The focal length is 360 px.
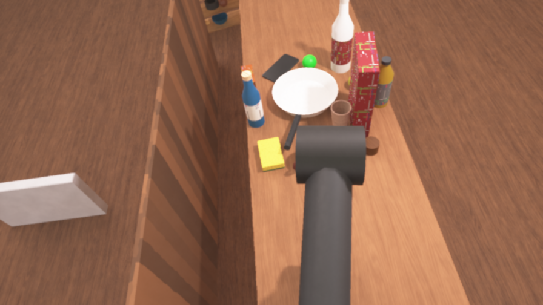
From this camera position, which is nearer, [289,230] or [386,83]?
[289,230]

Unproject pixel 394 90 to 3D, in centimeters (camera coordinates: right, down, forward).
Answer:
(76.0, -38.5, 222.3)

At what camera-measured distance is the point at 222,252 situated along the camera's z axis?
5.670 feet

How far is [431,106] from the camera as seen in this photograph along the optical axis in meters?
2.117

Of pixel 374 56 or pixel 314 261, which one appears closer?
pixel 314 261

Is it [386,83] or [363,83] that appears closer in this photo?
[363,83]

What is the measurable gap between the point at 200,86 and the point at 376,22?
4.973 feet

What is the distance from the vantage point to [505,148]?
6.215ft

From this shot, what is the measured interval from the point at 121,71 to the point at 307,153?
8.315 ft

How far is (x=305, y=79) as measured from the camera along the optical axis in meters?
1.404

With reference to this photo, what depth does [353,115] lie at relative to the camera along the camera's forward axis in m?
1.155

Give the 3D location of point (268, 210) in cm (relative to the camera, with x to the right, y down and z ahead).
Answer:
(-1.0, 17.7, 109.7)

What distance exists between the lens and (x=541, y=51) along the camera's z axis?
89.77 inches

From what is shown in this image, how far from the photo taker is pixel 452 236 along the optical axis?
165.3cm

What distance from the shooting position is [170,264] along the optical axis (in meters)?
1.084

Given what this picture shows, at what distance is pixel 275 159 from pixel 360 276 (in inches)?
17.21

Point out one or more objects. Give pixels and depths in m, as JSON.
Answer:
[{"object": "cylinder", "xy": [372, 145], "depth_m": 1.149}, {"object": "cup", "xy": [340, 109], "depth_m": 1.218}, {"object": "bottle", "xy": [384, 83], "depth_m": 1.189}]

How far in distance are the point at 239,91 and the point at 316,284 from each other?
2058mm
